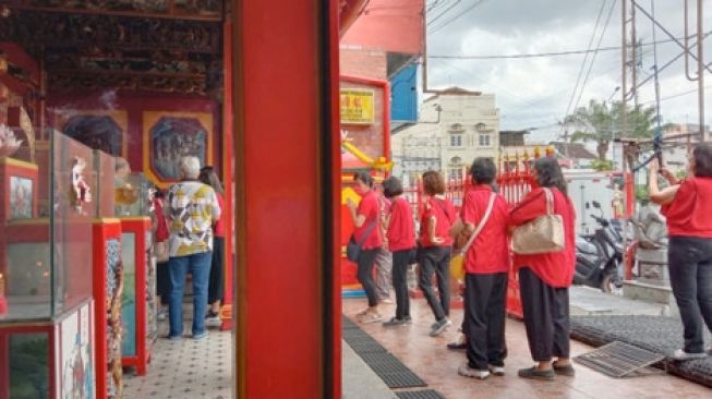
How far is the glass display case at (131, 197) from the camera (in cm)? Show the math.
Edge pixels: (133, 173), (133, 216)
Actual span ≈ 33.8 cm
Span in the image = 216 - 173 = 43 px
Focal length ≈ 630 px
Distance from the camera = focal length * actual span / span in the image = 630 * 33.8 / 43 = 495.2 cm
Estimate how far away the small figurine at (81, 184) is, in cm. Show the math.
Edge pixels: (78, 156), (82, 212)
Actual span ≈ 26.9 cm
Span in the image = sqrt((82 - 78)^2 + (212 - 156)^2) = 56 px
Distance from the camera = focal length * actual span / span in the image = 630 * 26.9 / 56 = 302.6 cm
